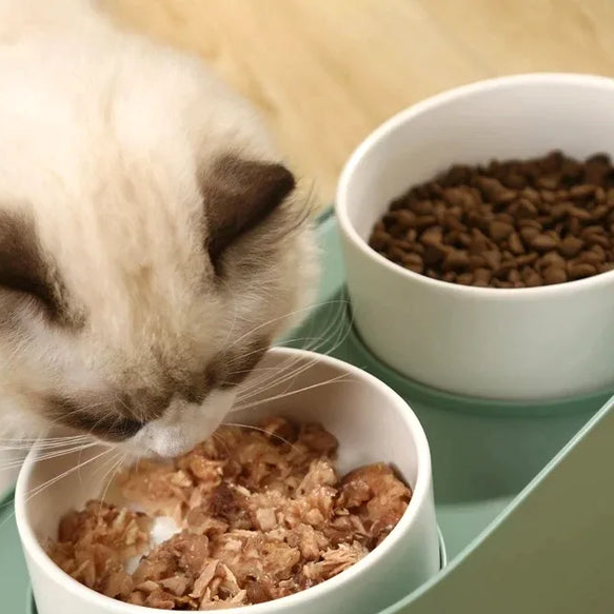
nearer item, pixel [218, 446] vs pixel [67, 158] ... Pixel [67, 158].
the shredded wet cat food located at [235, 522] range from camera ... 47.3cm.
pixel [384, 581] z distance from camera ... 41.5cm.
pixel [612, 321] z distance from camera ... 50.9cm.
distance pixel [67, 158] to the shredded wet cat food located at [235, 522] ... 13.3cm.
